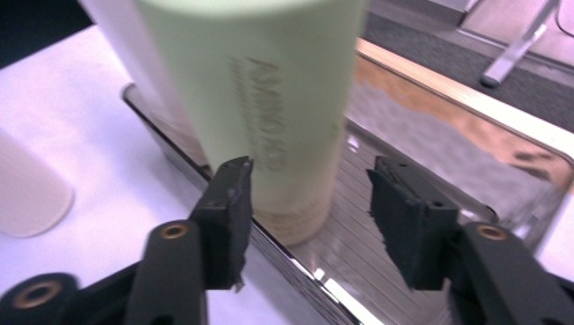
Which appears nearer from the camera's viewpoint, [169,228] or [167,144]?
[169,228]

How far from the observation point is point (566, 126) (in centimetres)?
104.7

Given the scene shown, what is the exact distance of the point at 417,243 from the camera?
7.4 cm

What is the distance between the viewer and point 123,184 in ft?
0.861

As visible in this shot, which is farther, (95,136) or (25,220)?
(95,136)

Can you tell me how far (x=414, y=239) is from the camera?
75mm

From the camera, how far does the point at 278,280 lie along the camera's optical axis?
0.691 feet

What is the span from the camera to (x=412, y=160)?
259mm

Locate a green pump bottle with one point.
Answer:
(271,114)

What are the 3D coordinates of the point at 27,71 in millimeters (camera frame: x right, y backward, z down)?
(-317, -358, -111)

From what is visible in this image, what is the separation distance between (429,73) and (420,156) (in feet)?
0.489

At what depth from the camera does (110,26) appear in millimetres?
154

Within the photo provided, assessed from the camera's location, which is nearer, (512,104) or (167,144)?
(167,144)

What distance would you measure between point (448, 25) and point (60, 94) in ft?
5.269

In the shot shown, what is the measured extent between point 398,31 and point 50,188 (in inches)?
60.07

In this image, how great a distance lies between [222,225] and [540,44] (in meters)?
1.756

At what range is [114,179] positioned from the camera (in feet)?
0.875

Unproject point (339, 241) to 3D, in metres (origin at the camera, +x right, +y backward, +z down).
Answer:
(0.040, -0.223, 0.060)

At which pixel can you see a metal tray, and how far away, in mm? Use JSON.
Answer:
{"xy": [439, 136], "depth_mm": 223}
